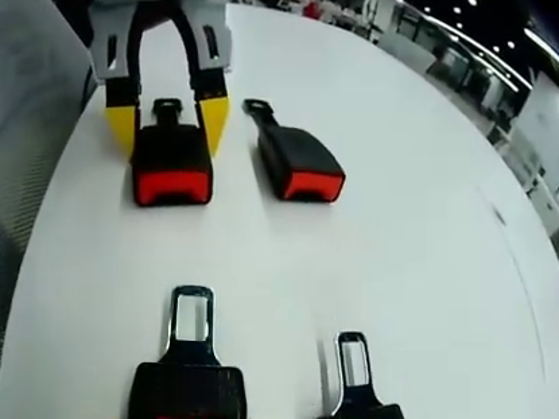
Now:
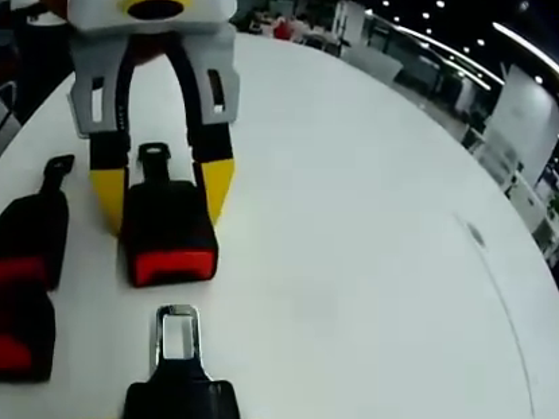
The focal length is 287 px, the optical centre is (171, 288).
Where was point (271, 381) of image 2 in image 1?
[376, 283]
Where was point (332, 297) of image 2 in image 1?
[403, 233]
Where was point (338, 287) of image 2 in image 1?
[406, 227]
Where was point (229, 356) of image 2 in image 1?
[348, 261]
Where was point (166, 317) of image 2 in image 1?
moved
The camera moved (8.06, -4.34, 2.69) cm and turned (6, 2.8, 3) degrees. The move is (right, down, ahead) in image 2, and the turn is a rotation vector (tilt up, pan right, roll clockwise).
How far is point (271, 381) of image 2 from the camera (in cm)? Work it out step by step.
Match in image 1: (376, 283)
Lens distortion: too large to triangulate
Depth ~ 14.2 cm
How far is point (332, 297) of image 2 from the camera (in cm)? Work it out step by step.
Match in image 1: (403, 233)
Lens distortion: too large to triangulate
Depth ~ 17.1 cm
